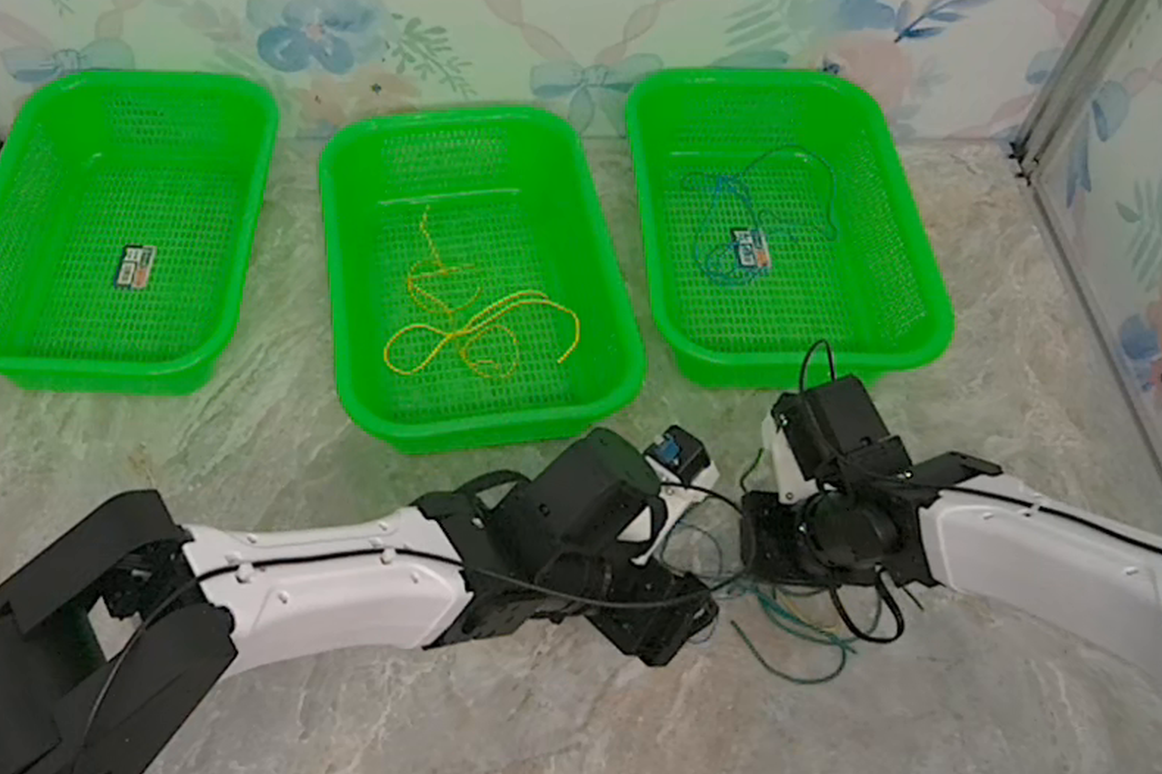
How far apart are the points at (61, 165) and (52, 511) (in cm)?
39.1
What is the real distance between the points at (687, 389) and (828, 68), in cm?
41.5
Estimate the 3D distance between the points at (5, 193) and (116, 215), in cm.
12.7
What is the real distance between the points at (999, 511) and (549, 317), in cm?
52.4
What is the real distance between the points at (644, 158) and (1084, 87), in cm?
49.2
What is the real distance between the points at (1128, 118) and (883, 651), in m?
0.62
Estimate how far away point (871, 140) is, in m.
1.12
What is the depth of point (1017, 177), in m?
1.24
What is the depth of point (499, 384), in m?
1.03
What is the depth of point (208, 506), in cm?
95.8
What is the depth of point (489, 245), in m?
1.14
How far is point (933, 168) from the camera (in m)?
1.23
